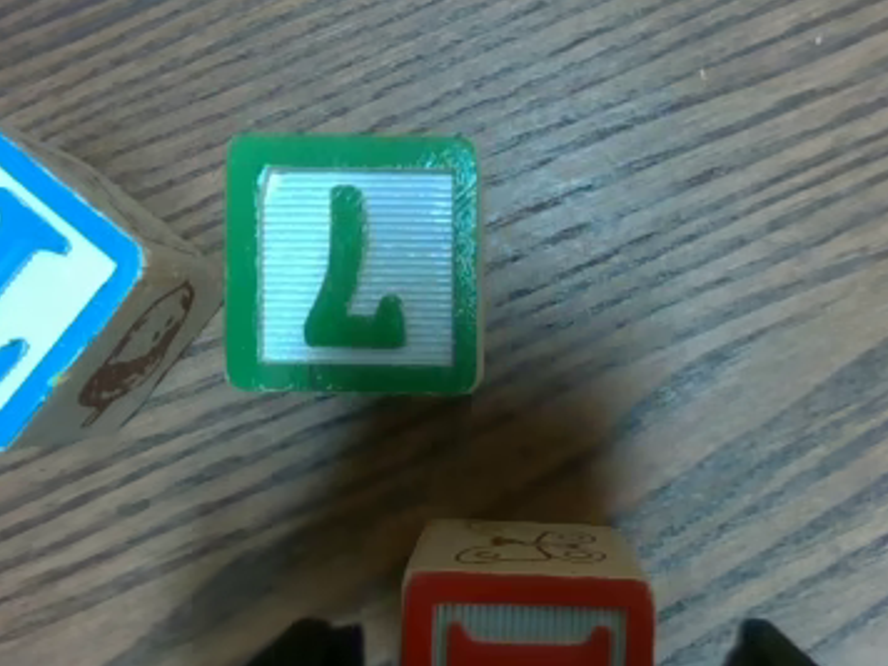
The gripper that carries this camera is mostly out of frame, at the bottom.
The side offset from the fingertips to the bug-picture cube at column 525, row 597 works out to 0.1 inches right.
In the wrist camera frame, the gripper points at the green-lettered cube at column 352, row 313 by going up.
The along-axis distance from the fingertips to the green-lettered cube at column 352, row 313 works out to 0.7 inches.
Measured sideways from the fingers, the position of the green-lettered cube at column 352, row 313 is 0.7 inches left.
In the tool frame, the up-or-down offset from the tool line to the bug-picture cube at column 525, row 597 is 0.3 inches up.
